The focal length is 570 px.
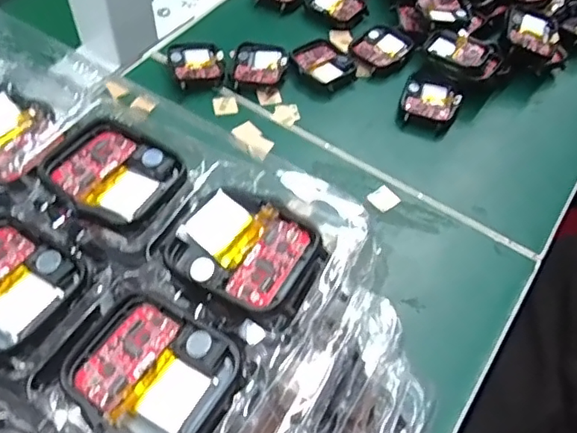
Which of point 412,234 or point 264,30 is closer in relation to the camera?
point 412,234

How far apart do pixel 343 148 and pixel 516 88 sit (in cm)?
14.3

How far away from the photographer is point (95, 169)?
198 millimetres

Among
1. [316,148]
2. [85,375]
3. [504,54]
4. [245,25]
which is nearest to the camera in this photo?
[85,375]

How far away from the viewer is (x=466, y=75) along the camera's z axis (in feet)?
1.279

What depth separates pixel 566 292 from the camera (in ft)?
1.308

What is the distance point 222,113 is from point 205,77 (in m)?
0.030

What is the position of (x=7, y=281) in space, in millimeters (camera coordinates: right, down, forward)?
(-87, 20, 175)

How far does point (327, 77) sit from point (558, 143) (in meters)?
0.171

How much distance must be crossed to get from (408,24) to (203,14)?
6.29 inches

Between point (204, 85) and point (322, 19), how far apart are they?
117mm

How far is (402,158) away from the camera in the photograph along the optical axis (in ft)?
1.210

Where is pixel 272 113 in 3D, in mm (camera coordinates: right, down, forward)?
(-11, -71, 388)

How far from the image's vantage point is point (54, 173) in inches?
7.62

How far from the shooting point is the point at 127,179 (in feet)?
0.650

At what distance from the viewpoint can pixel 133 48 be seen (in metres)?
0.399

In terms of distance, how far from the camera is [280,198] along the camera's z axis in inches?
7.39

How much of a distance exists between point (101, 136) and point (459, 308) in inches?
8.21

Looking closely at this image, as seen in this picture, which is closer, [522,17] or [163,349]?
[163,349]

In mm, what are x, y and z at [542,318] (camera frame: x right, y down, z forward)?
(177, 71, 399)

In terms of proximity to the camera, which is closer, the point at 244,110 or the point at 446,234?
the point at 446,234

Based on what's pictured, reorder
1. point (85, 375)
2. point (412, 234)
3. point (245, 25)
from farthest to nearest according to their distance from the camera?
point (245, 25)
point (412, 234)
point (85, 375)

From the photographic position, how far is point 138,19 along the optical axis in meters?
0.390
